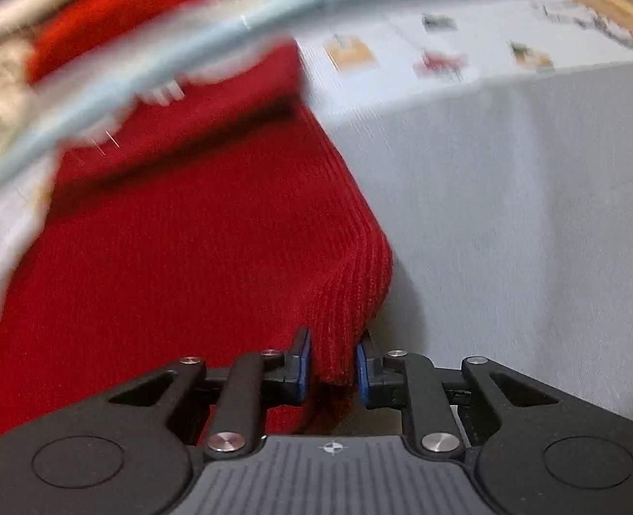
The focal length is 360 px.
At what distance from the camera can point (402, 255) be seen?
26.2 cm

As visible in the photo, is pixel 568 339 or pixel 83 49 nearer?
pixel 568 339

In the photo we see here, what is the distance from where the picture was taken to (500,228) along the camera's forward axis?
0.249m

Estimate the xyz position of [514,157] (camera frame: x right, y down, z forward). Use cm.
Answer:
(17.8, -9.1, 28.5)

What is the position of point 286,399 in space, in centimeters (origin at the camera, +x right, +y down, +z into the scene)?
(-0.8, 3.9, 9.5)

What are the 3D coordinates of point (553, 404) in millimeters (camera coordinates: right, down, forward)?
(50, 31, 60)

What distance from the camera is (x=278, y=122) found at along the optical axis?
0.383m

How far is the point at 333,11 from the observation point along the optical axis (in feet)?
2.033

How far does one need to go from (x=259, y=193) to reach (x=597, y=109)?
383 millimetres

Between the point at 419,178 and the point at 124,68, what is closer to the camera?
the point at 419,178

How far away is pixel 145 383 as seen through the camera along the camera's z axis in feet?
0.259

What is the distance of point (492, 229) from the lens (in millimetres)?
250

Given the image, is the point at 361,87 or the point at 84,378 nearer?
the point at 84,378

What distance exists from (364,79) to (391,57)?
6.9 cm

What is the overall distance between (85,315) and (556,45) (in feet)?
2.263

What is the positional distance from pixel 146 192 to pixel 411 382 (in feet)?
1.264

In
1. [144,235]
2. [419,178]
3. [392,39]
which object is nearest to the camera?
[419,178]

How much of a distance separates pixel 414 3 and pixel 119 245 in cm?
65.9

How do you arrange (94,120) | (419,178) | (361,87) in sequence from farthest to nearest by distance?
1. (94,120)
2. (361,87)
3. (419,178)

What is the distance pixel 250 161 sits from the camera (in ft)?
1.172

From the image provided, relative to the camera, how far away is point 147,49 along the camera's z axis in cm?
74.2

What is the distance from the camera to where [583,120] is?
286mm
